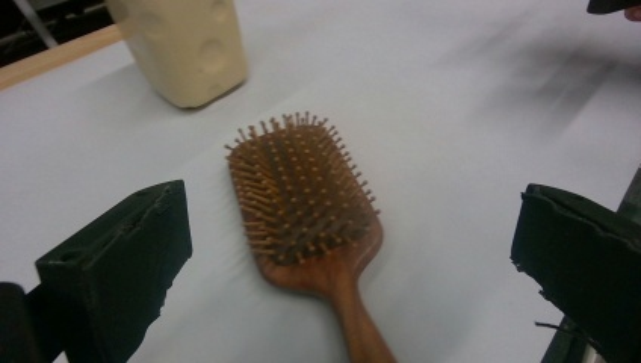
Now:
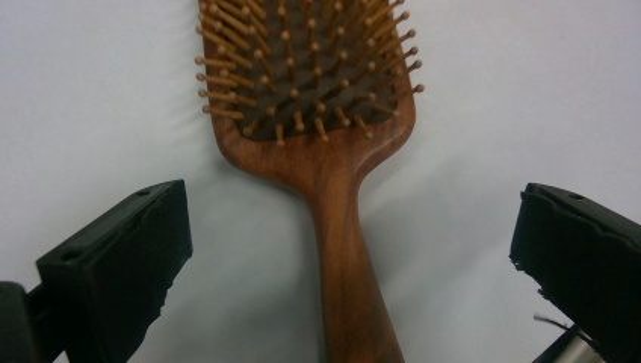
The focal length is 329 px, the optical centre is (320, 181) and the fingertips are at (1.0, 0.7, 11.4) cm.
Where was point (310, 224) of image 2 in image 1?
[331, 315]
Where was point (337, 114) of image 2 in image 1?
[333, 237]
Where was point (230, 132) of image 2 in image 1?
[267, 263]
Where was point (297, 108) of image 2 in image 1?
[306, 240]
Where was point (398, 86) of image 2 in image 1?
[366, 213]
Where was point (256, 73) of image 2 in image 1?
[279, 224]
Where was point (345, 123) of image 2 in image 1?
[338, 240]
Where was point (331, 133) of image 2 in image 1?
[332, 251]
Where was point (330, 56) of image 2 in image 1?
[321, 205]
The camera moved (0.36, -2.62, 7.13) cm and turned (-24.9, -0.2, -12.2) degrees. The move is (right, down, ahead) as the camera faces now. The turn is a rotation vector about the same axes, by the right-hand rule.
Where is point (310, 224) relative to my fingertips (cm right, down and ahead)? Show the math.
Same point in image 1: (331, 315)
Lens distortion: small
With the camera's turn undone = (331, 315) rotated by (24.9, 0.2, 12.2) degrees = (319, 166)
Shift in y = 166 − 224 = -58 px
Pixels from centre = 166 − 181 = -15 px
Depth = (focal length × move down − pixels from centre × move ahead) ÷ shift = (329 × (-2.62) − (-15) × 7.13) ÷ (-58) = (-861.98 − (-106.95)) ÷ (-58) = -755.03 ÷ (-58) = 13.0 cm
Right of the camera = (x − centre x) × depth ÷ focal length = (310 − 320) × 13.0 ÷ 329 = -0.4 cm
Down from the camera = (y − centre y) × depth ÷ focal length = (224 − 181) × 13.0 ÷ 329 = 1.7 cm
From the fingertips = (right, down, depth) − fingertips = (-0.4, 1.7, 13.0) − (1.0, 0.7, 11.4) = (-1.4, 1.0, 1.6) cm
Would closing now pinch that exact spot? maybe
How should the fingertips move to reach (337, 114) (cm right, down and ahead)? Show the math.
Same point in image 1: (333, 237)
Lens distortion: small
With the camera's turn undone = (333, 237) rotated by (24.9, 0.2, 12.2) degrees = (338, 94)
Shift in y = 94 − 114 = -20 px
Pixels from centre = 94 − 181 = -87 px
Depth = (focal length × move down − pixels from centre × move ahead) ÷ shift = (329 × (-2.62) − (-87) × 7.13) ÷ (-20) = (-861.98 − (-620.31)) ÷ (-20) = -241.67 ÷ (-20) = 12.1 cm
Right of the camera = (x − centre x) × depth ÷ focal length = (337 − 320) × 12.1 ÷ 329 = 0.6 cm
Down from the camera = (y − centre y) × depth ÷ focal length = (114 − 181) × 12.1 ÷ 329 = -2.5 cm
From the fingertips = (right, down, depth) − fingertips = (0.6, -2.5, 12.1) − (1.0, 0.7, 11.4) = (-0.4, -3.2, 0.7) cm
Would closing now pinch that exact spot? no
